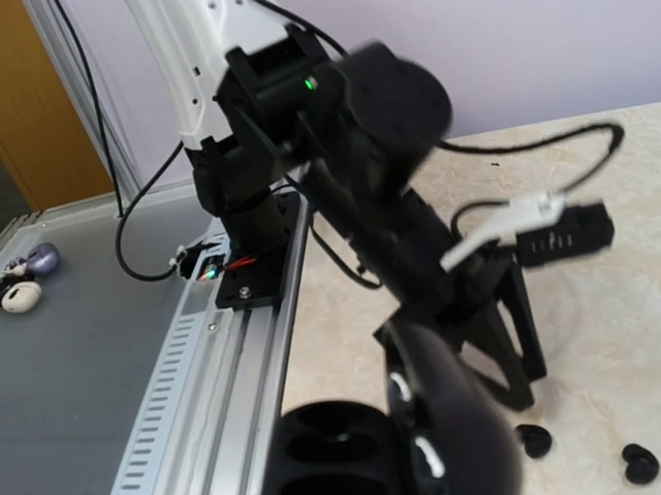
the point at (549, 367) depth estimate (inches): 14.4
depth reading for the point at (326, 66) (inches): 10.5
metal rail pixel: (243, 340)
